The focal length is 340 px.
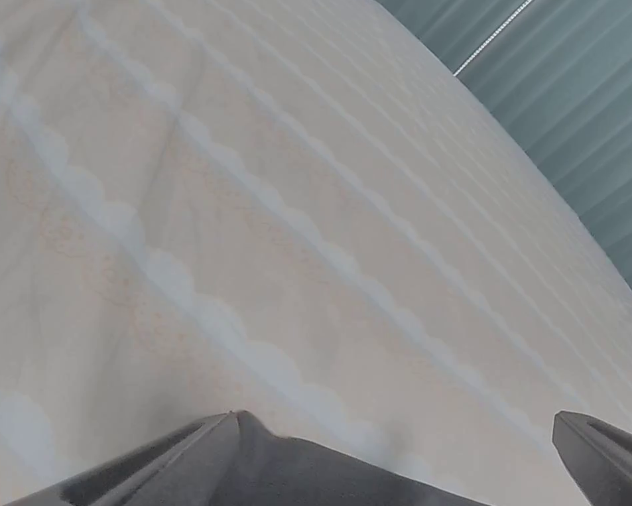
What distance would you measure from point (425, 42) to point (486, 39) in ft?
0.77

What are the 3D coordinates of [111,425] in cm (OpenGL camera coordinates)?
(-6.9, -5.5, -10.2)

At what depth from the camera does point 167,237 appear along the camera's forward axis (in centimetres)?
15.3

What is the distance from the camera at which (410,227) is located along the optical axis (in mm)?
266

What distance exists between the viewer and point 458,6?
103.2 cm

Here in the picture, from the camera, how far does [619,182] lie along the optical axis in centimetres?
101.1

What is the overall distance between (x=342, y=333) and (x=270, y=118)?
164 millimetres

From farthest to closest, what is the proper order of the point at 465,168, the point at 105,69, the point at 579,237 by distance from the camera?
the point at 579,237
the point at 465,168
the point at 105,69

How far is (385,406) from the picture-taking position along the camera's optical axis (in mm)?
160

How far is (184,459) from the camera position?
73mm

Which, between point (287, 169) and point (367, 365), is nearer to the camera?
point (367, 365)

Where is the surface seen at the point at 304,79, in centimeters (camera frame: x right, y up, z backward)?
(-1.6, 16.5, -31.4)

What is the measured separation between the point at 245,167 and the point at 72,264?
0.361 ft

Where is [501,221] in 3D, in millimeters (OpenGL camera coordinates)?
(238, 41, -405)

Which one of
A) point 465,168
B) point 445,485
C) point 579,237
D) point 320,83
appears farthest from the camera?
point 579,237

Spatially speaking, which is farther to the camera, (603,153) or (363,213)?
(603,153)

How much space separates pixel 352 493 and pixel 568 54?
1.43 m

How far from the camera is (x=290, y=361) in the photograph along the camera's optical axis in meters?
0.15

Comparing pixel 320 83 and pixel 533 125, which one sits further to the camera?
pixel 533 125

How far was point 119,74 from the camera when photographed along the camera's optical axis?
187mm

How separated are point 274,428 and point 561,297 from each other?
0.43 metres

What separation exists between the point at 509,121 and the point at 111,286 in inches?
54.76

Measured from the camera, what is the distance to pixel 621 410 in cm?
31.3
